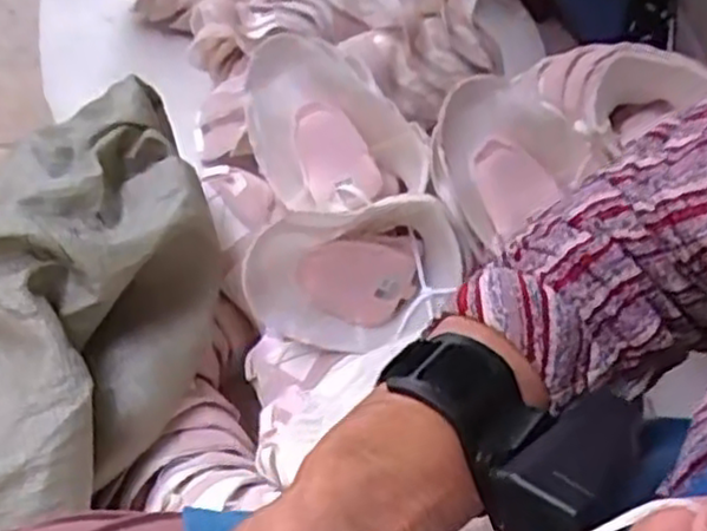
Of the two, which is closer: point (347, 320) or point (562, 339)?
point (562, 339)

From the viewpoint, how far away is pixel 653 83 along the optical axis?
2.958 ft

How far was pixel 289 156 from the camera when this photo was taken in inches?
34.35

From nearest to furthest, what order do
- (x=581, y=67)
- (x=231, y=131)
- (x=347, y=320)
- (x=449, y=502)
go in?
(x=449, y=502)
(x=347, y=320)
(x=581, y=67)
(x=231, y=131)

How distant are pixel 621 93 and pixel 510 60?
2.050ft

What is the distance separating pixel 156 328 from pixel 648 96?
1.875ft

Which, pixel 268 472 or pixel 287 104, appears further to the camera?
pixel 287 104

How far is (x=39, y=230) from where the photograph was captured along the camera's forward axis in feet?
2.253

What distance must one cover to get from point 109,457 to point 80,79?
973 millimetres

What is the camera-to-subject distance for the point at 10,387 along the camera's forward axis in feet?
2.053

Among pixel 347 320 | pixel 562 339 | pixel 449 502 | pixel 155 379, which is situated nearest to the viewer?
pixel 449 502

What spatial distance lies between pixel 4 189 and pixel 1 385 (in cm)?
20.6

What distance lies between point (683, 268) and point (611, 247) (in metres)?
0.030

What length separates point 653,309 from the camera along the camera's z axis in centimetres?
32.3

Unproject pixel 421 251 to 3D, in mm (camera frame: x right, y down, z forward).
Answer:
(68, -13, 833)

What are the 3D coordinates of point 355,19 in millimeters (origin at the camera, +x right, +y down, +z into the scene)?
(3, -349, 1231)

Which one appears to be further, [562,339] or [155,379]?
[155,379]

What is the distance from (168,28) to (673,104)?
908 mm

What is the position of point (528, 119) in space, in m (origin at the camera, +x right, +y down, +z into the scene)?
(0.168, -0.138, 0.813)

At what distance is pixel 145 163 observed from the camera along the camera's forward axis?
82.3cm

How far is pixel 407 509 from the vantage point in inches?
10.15

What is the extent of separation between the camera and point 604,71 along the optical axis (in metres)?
0.874

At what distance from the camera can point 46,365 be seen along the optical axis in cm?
62.7
